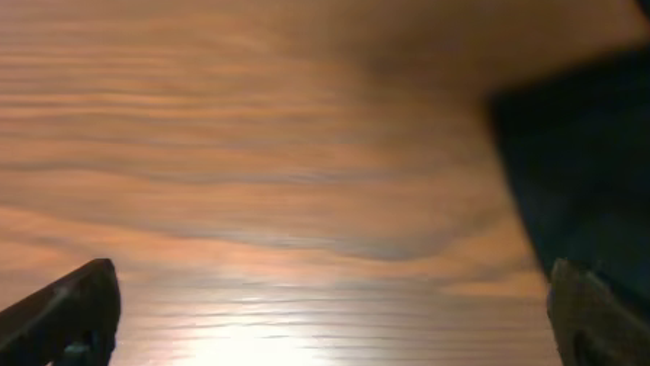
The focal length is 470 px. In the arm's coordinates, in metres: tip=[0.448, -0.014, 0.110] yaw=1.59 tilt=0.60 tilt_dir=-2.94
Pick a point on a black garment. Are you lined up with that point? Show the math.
Black garment: pixel (649, 143)
Where the gripper would land, going straight down: (364, 243)
Offset right in the picture ≈ 0.122 m
Offset up in the picture ≈ 0.044 m
Picture right, in the arm's axes = (cos(yaw), sin(yaw)) = (cos(1.59), sin(1.59)) = (-0.019, 1.000)
Picture up, in the arm's axes = (-sin(yaw), cos(yaw)) = (-1.000, -0.019)
Move = offset right × picture right + offset up × picture up = 0.122 × (-0.019, 1.000) + 0.044 × (-1.000, -0.019) = (-0.046, 0.121) m
Target = tip + move = (0.448, -0.014) + (-0.046, 0.121) = (0.402, 0.107) m
Length of the move = √((-0.046)² + 0.121²) = 0.129 m
Lined up (within 0.02 m)? 0.129 ≥ 0.02, so no
